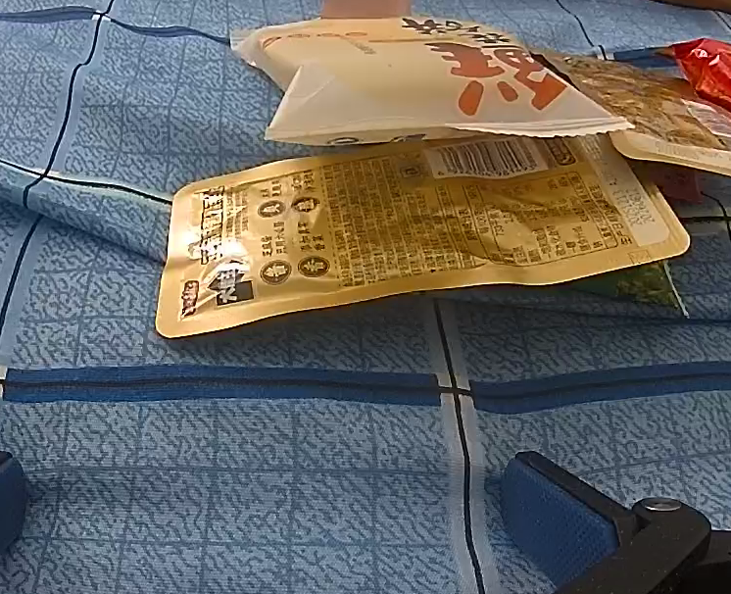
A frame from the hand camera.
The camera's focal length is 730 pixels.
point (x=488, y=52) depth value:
194 millimetres
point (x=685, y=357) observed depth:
178 millimetres
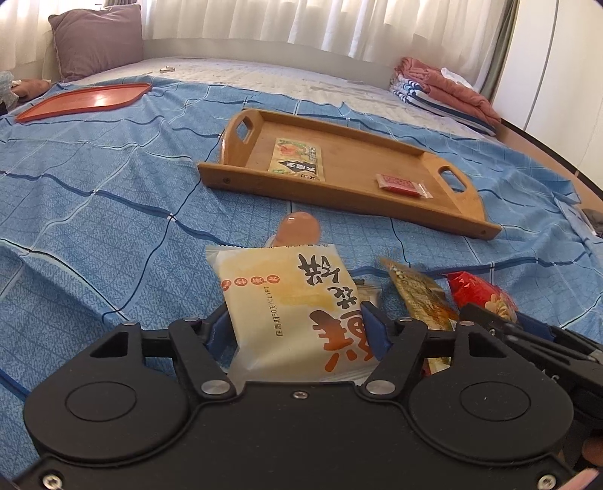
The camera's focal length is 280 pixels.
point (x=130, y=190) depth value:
238 millimetres
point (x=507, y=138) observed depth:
1131 millimetres
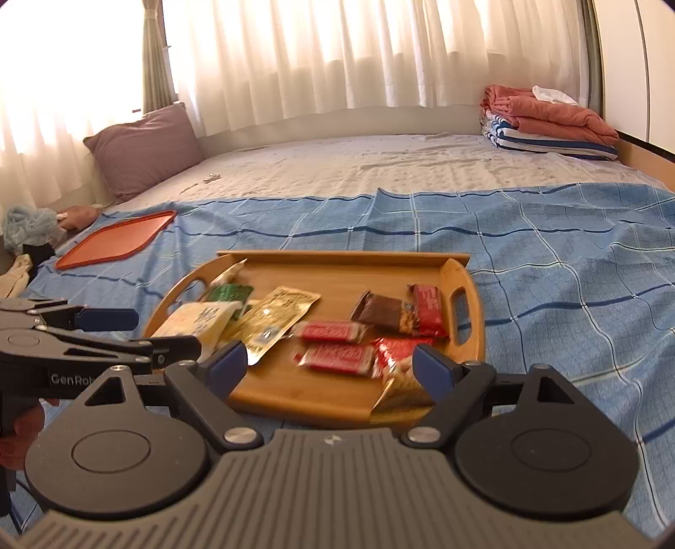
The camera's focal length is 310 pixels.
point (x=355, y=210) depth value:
604 millimetres
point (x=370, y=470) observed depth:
47 millimetres
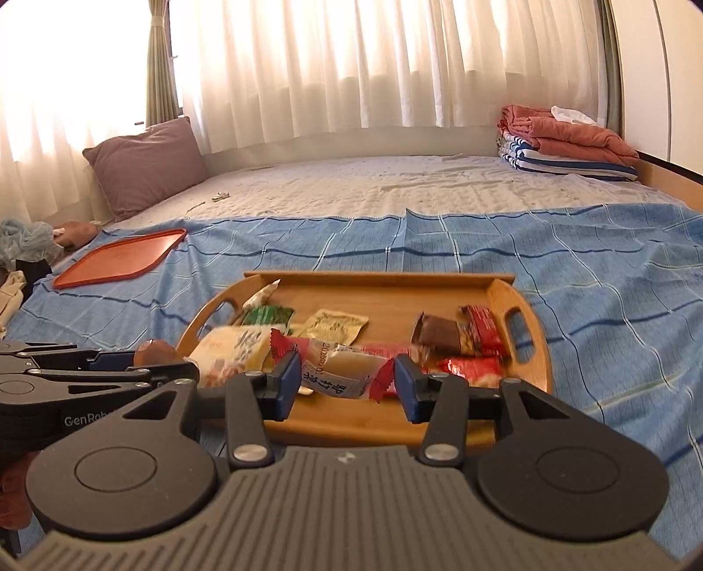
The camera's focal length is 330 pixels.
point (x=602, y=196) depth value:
719 millimetres
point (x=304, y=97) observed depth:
1376 millimetres
